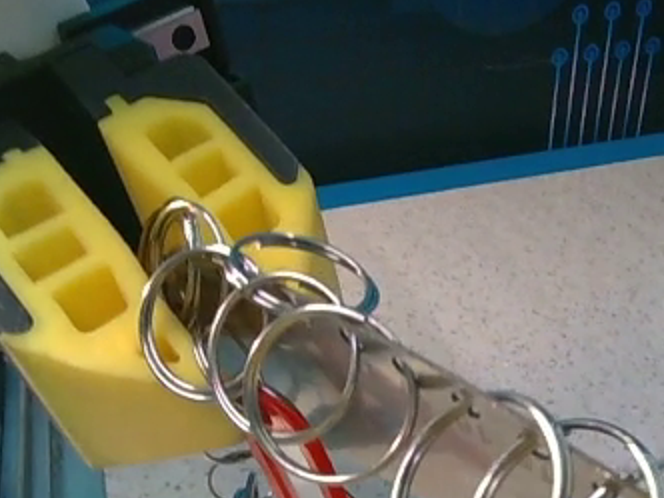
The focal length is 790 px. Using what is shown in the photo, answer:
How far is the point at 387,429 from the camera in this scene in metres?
0.10

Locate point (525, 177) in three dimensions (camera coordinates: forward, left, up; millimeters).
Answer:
(777, -191, 71)

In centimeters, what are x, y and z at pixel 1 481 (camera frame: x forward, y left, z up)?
(41.6, 17.6, -12.4)

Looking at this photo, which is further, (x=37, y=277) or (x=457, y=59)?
(x=457, y=59)

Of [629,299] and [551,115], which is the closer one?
[629,299]

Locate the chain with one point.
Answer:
(541, 493)

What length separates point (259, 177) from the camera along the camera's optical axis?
0.15 metres

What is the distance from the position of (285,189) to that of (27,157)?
47 millimetres

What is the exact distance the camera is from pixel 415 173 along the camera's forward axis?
79.2 centimetres

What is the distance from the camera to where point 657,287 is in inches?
22.18

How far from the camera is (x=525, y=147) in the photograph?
82.8 cm

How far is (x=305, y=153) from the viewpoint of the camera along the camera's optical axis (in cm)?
76.0

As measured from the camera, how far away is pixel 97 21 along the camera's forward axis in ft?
0.59

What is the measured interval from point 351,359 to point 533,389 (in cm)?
39.2

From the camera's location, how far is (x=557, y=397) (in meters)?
0.46

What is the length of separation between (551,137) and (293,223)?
2.428 ft

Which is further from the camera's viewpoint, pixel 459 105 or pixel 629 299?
pixel 459 105

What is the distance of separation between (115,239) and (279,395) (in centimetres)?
4.5
